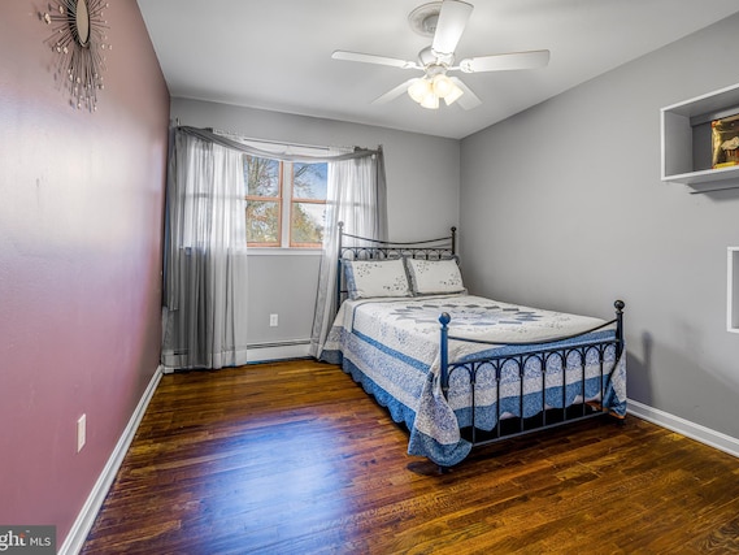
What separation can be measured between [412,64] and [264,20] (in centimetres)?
97

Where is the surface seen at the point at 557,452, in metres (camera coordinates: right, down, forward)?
(1.07, 1.00, 2.16)

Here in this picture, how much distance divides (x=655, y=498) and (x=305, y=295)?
3185 millimetres

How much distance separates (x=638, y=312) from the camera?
266cm

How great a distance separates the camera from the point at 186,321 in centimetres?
361

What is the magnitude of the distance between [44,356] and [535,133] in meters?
3.80

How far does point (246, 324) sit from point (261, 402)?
1.06m

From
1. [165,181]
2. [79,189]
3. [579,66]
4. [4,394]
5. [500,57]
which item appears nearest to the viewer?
[4,394]

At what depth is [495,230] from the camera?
4103 millimetres

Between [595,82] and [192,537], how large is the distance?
12.5 feet

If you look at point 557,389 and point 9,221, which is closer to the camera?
point 9,221

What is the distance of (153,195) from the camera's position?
2981 millimetres

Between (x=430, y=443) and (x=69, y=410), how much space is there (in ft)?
5.04

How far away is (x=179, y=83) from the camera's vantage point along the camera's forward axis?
337 centimetres

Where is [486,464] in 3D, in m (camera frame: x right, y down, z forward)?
(0.63, 1.01, 2.06)

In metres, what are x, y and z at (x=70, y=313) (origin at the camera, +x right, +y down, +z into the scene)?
(-1.04, 0.13, 1.38)

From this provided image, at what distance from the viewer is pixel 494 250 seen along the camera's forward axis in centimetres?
413

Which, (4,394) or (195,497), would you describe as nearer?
(4,394)

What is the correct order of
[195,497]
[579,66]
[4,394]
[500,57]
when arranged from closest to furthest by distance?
[4,394]
[195,497]
[500,57]
[579,66]

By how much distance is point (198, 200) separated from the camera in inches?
143

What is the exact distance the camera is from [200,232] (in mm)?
3633

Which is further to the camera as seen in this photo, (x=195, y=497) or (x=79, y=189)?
(x=195, y=497)

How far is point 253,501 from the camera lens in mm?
1757
